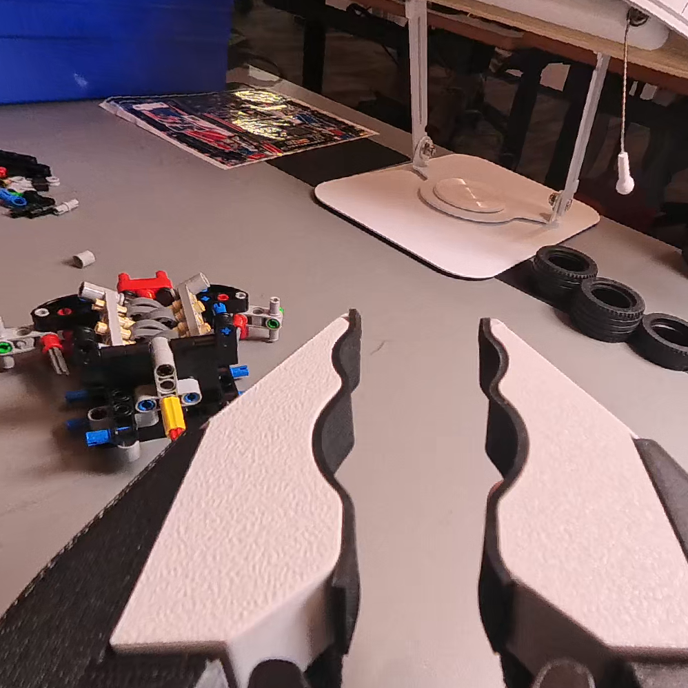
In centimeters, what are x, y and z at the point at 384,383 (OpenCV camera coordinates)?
(2.3, 2.0, 27.6)

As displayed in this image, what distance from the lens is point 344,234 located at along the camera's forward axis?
0.403 metres

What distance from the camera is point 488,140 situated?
2.960m

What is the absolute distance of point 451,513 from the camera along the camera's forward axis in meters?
0.216

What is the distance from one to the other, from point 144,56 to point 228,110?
0.266 feet

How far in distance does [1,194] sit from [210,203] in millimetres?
120

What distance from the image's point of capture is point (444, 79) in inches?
104.67

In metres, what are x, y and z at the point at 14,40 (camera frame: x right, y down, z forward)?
(-0.249, -0.235, 0.490)

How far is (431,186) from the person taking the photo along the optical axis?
47.4 centimetres

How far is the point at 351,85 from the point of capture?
3343 millimetres

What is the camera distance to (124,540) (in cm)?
7.9

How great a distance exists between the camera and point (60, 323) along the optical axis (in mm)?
255

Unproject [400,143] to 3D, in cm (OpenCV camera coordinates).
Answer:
(6.5, -20.5, 58.1)

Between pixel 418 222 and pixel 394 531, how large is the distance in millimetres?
275

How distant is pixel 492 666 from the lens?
0.168 m
